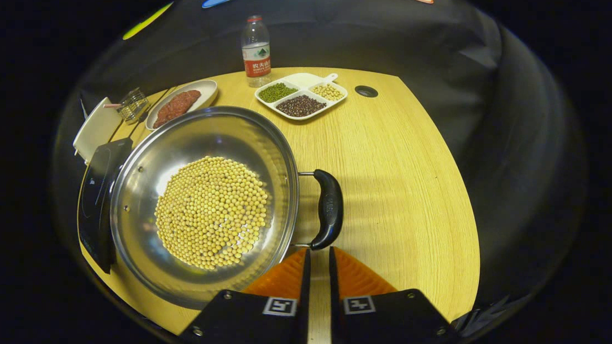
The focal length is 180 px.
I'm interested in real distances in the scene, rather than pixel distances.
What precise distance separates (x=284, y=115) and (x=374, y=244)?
25.5cm

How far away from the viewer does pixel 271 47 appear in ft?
1.248

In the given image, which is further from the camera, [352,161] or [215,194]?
[352,161]

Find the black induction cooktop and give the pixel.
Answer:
(97, 196)

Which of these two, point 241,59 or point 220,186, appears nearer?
point 220,186

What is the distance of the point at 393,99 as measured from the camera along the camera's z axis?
34.1 centimetres

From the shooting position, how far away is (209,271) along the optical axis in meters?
0.146

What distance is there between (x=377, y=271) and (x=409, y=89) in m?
0.574

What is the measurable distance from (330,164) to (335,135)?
0.211ft

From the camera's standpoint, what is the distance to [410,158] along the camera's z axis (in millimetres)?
247

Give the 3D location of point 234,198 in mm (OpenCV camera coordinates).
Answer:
(-87, 35, 199)

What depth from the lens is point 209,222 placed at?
0.182 meters

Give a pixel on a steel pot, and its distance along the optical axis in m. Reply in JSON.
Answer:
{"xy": [205, 207], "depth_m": 0.192}

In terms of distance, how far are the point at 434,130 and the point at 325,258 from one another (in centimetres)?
34.4

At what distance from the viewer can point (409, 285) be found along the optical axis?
144 millimetres

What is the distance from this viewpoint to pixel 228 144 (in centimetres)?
22.2

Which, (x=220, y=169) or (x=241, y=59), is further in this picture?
(x=241, y=59)

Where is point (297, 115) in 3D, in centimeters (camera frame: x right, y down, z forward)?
(-1.5, -10.8, 28.3)

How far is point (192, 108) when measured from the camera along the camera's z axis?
33.4 cm
